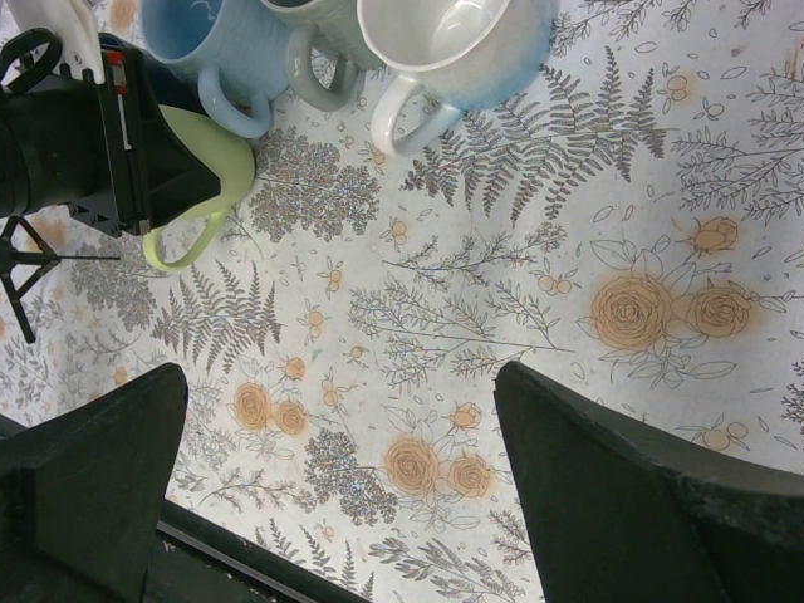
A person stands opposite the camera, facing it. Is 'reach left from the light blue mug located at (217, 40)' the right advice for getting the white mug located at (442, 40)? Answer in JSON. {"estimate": "yes"}
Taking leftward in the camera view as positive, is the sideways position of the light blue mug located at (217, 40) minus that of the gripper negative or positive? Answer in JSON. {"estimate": "positive"}
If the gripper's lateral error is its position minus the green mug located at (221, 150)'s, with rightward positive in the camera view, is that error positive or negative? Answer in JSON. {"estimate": "positive"}
